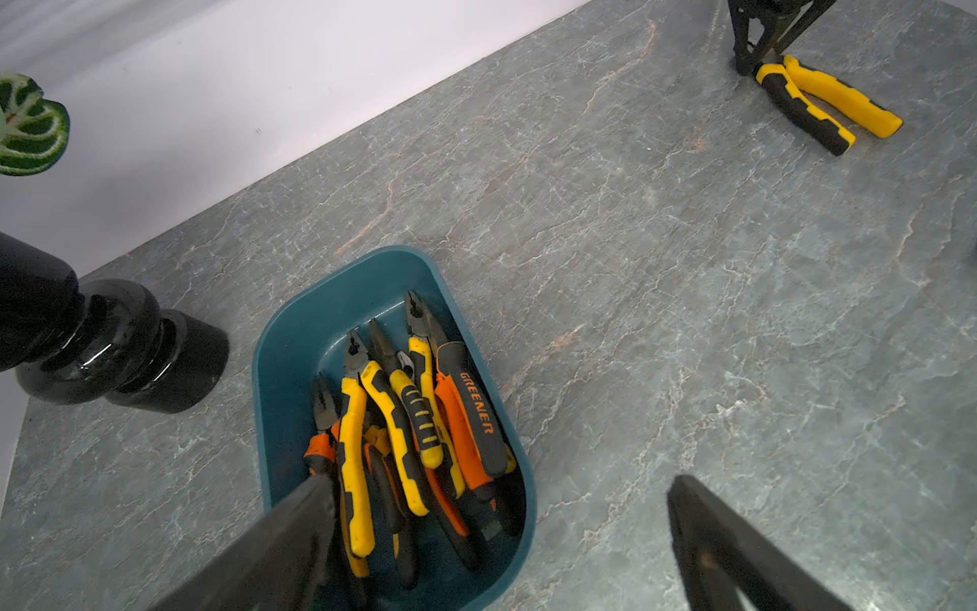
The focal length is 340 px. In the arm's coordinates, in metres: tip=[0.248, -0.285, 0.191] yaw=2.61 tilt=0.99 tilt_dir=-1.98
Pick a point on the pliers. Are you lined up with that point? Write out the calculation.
Pliers: pixel (393, 424)
Where the gripper would land if lowered straight down: (531, 499)
Gap right in the picture ≈ -0.094 m
Gap up in the picture ≈ 0.043 m
Picture right, in the arm's axes = (cos(yaw), sin(yaw)) = (cos(2.61), sin(2.61)) = (-0.862, 0.507)
Picture up, in the arm's axes = (-sin(yaw), cos(yaw)) = (-0.507, -0.862)
Move = gap right · picture right + gap up · picture up = -0.094 · (-0.862, 0.507) + 0.043 · (-0.507, -0.862) = (0.059, -0.085) m
New position = tip + move = (0.248, -0.285) + (0.059, -0.085) = (0.307, -0.370) m
Length of the move = √(0.059² + (-0.085)²) = 0.103 m
Lined up (within 0.02 m)? 0.103 ≥ 0.02, so no
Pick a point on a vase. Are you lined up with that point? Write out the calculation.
Vase: pixel (121, 355)
Where the gripper would land if lowered straight down: (531, 499)
Gap right in the picture ≈ -0.330 m
Gap up in the picture ≈ 0.101 m
Picture right, in the arm's axes = (cos(yaw), sin(yaw)) = (cos(2.61), sin(2.61)) = (-0.862, 0.507)
Picture up, in the arm's axes = (-sin(yaw), cos(yaw)) = (-0.507, -0.862)
Move = gap right · picture right + gap up · picture up = -0.330 · (-0.862, 0.507) + 0.101 · (-0.507, -0.862) = (0.233, -0.254) m
New position = tip + move = (0.248, -0.285) + (0.233, -0.254) = (0.481, -0.539) m
Length of the move = √(0.233² + (-0.254)²) = 0.345 m
Lined up (within 0.02 m)? 0.345 ≥ 0.02, so no
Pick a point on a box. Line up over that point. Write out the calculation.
Box: pixel (295, 370)
Where the gripper would land if lowered straight down: (531, 499)
Gap right in the picture ≈ -0.205 m
Gap up in the picture ≈ 0.095 m
Picture right, in the arm's axes = (cos(yaw), sin(yaw)) = (cos(2.61), sin(2.61)) = (-0.862, 0.507)
Picture up, in the arm's axes = (-sin(yaw), cos(yaw)) = (-0.507, -0.862)
Move = gap right · picture right + gap up · picture up = -0.205 · (-0.862, 0.507) + 0.095 · (-0.507, -0.862) = (0.129, -0.186) m
New position = tip + move = (0.248, -0.285) + (0.129, -0.186) = (0.377, -0.471) m
Length of the move = √(0.129² + (-0.186)²) = 0.226 m
Lined up to begin with (within 0.02 m)? 0.226 ≥ 0.02, so no
